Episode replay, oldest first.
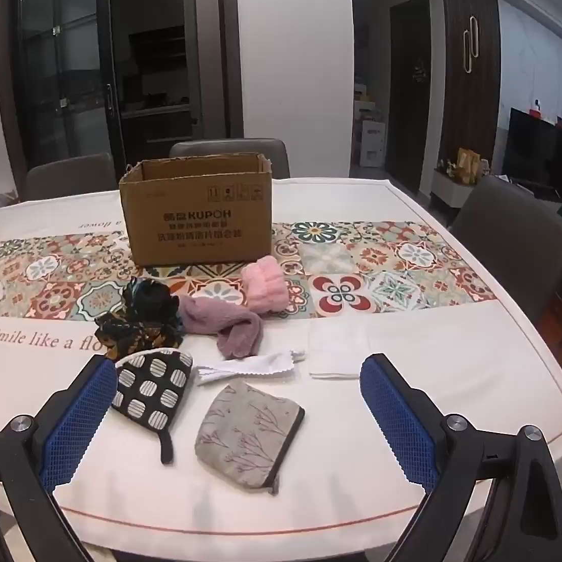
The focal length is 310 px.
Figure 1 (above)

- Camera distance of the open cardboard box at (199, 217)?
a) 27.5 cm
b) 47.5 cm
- b
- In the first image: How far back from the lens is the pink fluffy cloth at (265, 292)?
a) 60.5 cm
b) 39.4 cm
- b
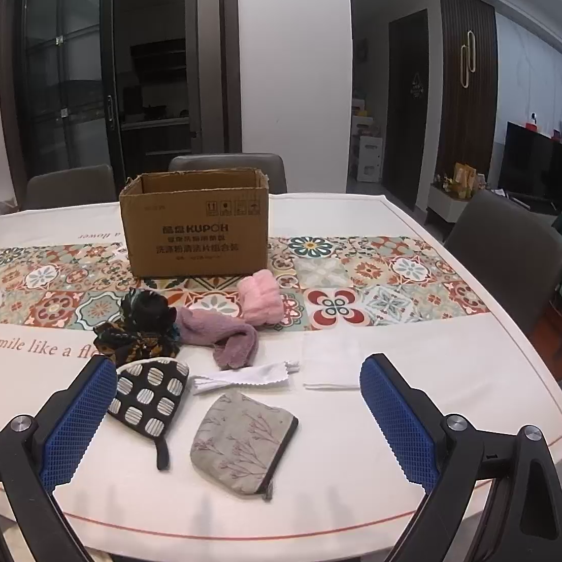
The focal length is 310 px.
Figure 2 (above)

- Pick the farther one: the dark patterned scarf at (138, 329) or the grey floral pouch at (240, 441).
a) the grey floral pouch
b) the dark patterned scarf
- b
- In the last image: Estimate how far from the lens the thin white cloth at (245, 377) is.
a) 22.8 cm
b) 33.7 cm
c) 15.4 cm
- b
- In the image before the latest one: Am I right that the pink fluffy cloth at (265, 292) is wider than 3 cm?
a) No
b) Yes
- b
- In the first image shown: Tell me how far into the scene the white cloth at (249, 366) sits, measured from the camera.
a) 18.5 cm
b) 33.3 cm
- b
